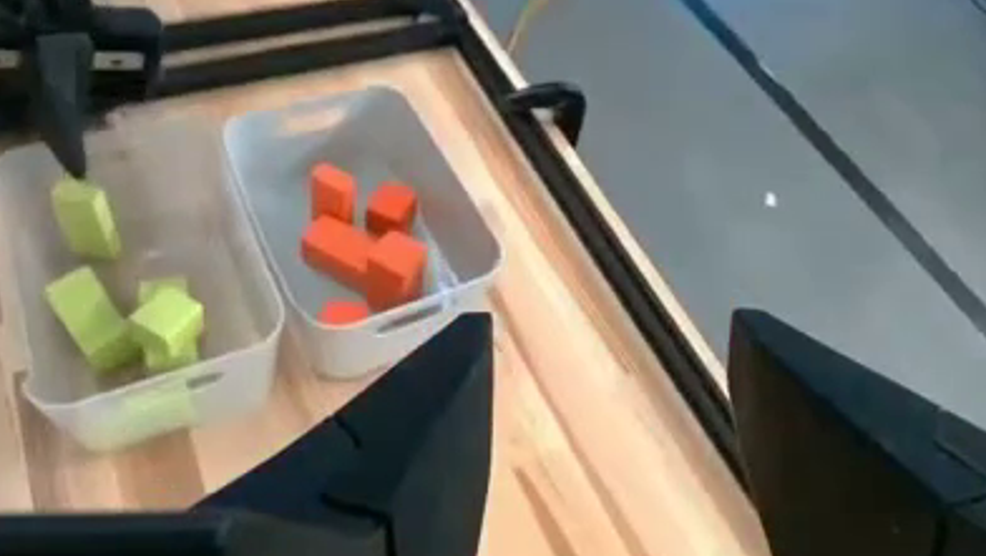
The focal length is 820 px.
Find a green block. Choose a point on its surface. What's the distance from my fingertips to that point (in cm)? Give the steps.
Where the fingertips would meet: pixel (625, 343), depth ~ 10.9 cm
Green block: pixel (79, 298), depth ~ 52.6 cm
Forward = object depth - fingertip depth = 52.6 - 10.9 = 41.7 cm
Right of the fingertips ~ -31.3 cm
Down from the fingertips ~ 4.3 cm
Straight-line distance = sqrt(forward**2 + right**2 + down**2) = sqrt(41.7**2 + (-31.3)**2 + 4.3**2) = 52.3 cm
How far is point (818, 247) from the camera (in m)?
1.991
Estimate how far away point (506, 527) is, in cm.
51.5
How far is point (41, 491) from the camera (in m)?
0.472
